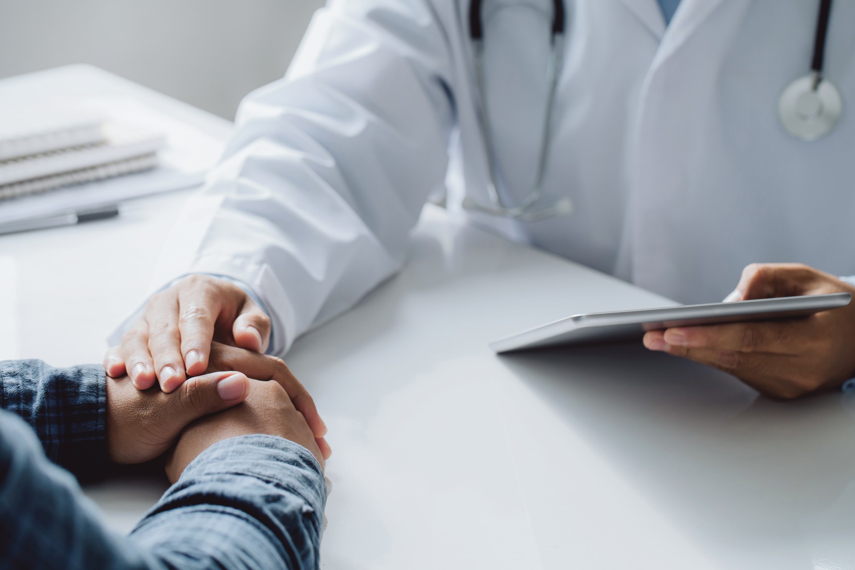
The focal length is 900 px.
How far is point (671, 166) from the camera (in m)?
0.669
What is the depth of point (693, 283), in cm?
71.3
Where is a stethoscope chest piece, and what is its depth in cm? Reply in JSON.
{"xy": [810, 107], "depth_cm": 63.3}
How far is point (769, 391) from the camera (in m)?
0.500
